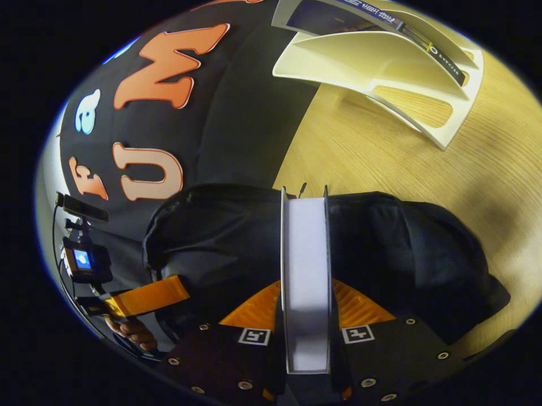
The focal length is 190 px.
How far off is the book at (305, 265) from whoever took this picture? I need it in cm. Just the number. 11.8
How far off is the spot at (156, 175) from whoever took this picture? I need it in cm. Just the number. 60.5
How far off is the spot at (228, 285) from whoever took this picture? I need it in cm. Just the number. 14.9
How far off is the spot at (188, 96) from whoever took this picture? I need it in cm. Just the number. 40.7
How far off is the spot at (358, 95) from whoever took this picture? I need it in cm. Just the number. 27.2
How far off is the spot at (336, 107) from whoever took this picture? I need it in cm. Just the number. 35.3
